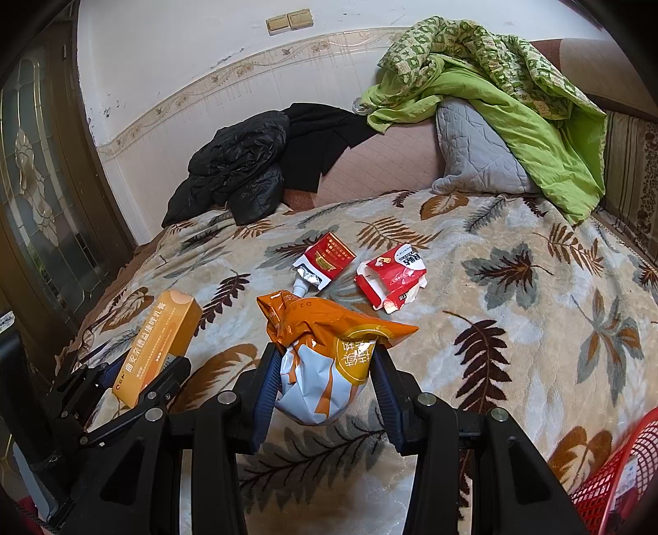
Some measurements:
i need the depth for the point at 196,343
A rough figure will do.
0.32 m
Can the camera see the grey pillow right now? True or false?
true
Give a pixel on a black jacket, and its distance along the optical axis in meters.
239,177, 0.63 m
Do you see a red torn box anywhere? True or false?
true
